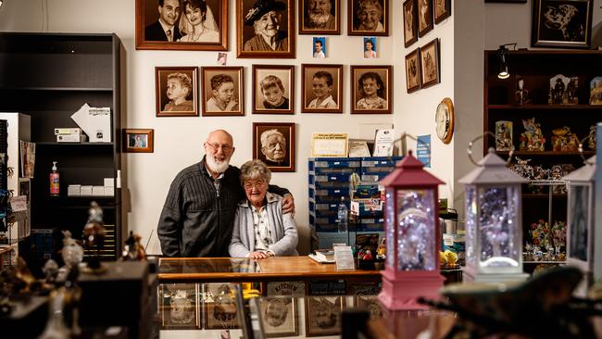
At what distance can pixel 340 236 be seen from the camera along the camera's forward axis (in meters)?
5.21

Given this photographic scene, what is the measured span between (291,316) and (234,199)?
2561 millimetres

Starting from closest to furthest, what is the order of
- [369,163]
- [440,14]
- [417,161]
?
[417,161] → [440,14] → [369,163]

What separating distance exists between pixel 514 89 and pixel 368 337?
138 inches

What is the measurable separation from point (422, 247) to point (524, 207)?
2.83 metres

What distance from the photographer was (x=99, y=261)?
1.71 metres

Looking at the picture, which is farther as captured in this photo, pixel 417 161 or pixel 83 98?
pixel 83 98

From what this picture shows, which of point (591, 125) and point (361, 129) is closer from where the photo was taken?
point (591, 125)

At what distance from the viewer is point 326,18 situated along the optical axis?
5.77 meters

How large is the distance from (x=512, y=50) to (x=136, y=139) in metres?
3.56

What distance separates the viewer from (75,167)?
5539 mm

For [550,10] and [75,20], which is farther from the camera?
[75,20]

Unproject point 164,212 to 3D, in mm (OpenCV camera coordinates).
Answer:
(-1182, 373, 4867)

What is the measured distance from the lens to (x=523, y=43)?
14.8ft

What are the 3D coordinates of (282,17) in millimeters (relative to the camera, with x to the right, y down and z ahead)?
(-183, -1546, 5711)

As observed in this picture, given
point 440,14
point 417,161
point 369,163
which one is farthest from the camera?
point 369,163

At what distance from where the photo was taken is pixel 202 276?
3291 millimetres

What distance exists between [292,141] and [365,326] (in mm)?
4136

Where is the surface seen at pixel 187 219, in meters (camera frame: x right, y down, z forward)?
(-0.98, 0.43, 4.85)

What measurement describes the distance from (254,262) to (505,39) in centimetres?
265

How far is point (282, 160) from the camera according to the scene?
574 cm

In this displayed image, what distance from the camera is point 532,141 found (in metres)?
4.44

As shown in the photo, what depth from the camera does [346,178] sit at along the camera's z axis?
5.21 metres
